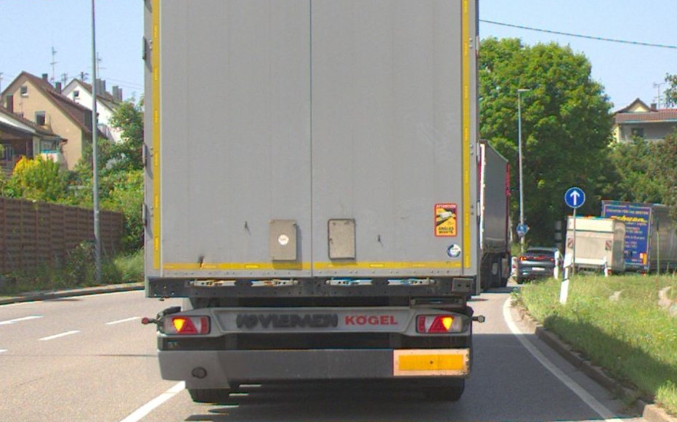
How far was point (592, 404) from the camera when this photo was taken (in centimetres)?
2104

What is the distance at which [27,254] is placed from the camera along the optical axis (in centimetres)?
5668

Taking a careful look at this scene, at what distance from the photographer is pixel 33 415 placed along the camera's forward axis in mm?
19973

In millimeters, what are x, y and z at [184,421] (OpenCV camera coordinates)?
(-1199, 1629, 19342)

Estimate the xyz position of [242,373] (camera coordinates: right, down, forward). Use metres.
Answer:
(-0.72, 1.21, 18.60)

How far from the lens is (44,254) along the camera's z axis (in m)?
58.6

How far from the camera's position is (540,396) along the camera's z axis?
22012mm

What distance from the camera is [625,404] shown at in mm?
20966

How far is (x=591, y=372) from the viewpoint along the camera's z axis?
25861mm

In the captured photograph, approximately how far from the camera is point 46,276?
57.0 m

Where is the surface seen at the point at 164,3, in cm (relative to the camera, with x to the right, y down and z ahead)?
(-126, -149, 1814)

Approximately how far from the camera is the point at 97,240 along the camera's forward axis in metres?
65.8
